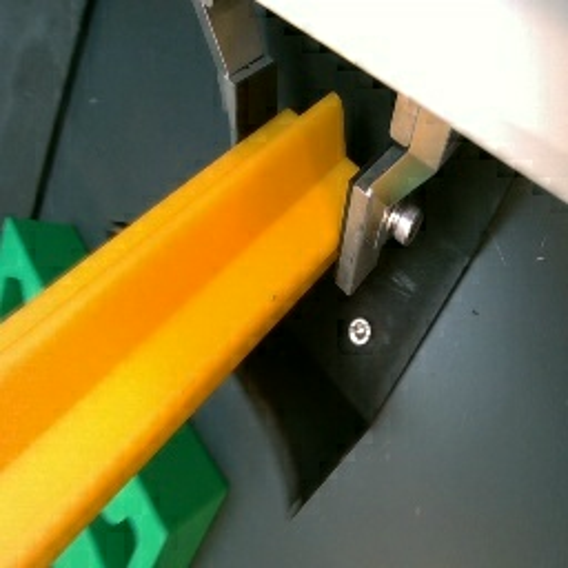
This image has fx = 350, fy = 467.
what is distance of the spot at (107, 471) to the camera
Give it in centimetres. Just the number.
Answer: 9.8
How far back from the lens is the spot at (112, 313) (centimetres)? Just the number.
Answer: 10.5
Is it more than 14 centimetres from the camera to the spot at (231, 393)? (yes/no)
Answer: yes
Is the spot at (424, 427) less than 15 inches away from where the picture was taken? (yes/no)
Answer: yes
